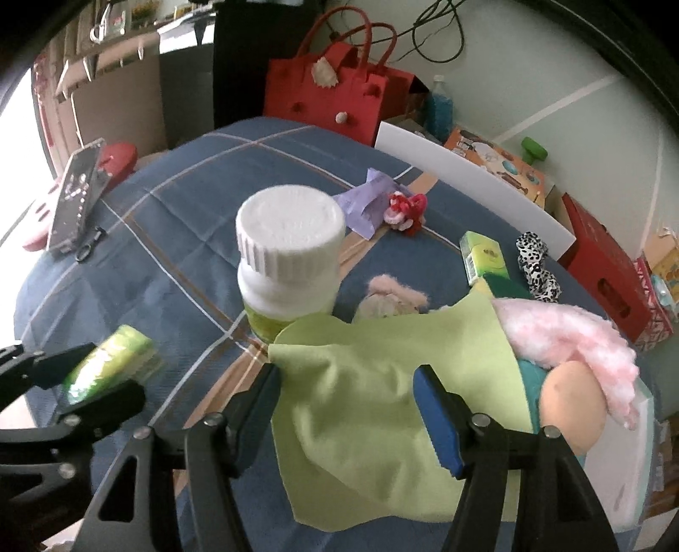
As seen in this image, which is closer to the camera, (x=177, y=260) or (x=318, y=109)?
(x=177, y=260)

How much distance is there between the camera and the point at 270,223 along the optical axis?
105mm

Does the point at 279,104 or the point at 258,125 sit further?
the point at 279,104

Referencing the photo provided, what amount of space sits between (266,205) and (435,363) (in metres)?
0.119

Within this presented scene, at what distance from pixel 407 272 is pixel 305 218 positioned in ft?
0.473

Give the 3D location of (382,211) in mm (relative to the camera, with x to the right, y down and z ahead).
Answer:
(39, -89, 251)

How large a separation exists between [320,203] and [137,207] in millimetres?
255

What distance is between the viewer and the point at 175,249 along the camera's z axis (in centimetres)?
20.3

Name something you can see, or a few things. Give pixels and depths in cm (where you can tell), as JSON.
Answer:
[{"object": "light green cloth", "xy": [365, 382], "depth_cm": 11.8}, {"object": "red-white toy", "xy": [405, 209], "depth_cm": 23.4}, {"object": "purple cloth", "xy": [369, 204], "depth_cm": 24.4}, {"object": "white-capped bottle", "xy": [288, 263], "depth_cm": 10.3}, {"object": "pink fluffy doll", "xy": [582, 353]}, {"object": "spotted scrunchie", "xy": [536, 267], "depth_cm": 23.7}]

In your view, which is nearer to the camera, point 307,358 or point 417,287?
point 307,358

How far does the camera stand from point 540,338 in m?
0.100

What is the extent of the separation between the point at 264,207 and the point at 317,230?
29 mm

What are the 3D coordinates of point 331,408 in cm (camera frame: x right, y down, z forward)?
(-0.6, 5.2, 11.6)

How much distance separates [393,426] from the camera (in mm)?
115

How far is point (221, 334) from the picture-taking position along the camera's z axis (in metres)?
0.174

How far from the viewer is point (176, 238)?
209 millimetres

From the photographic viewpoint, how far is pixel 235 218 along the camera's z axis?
233 millimetres

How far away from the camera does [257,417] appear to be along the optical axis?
0.085 meters
